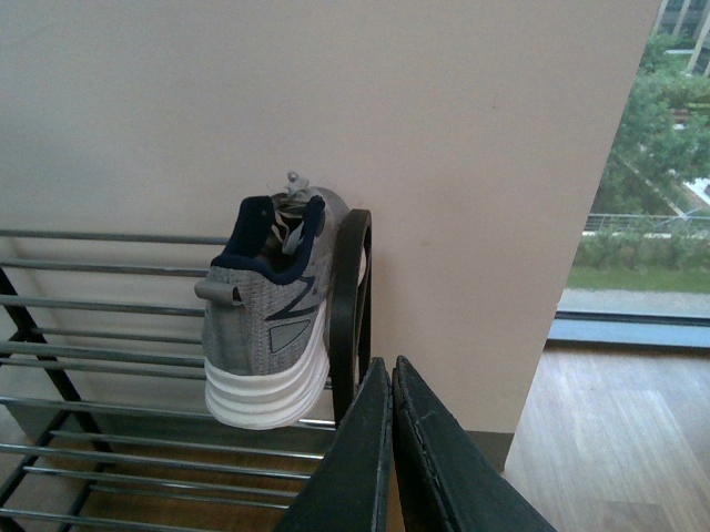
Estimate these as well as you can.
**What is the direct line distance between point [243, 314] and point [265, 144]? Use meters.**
roughly 0.277 meters

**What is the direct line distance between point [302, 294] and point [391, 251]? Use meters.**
roughly 0.258 meters

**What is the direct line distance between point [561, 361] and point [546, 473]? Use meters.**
roughly 0.325 meters

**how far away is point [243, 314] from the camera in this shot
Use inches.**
roughly 9.7 inches

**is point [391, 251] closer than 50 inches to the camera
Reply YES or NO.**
YES

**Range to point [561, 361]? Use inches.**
roughly 41.5 inches

